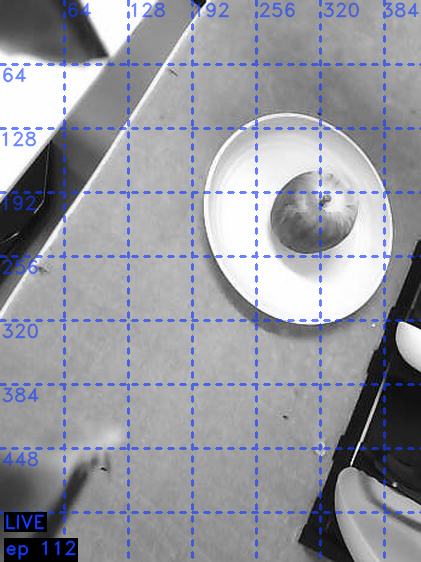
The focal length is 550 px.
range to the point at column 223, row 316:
48.9 centimetres
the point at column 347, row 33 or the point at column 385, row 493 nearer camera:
The point at column 385, row 493
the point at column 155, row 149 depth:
48.3 centimetres
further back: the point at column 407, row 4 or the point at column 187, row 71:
The point at column 407, row 4
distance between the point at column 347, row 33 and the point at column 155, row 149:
26.6 centimetres
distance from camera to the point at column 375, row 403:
51.2 centimetres
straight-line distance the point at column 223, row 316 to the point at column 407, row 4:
42.9 centimetres
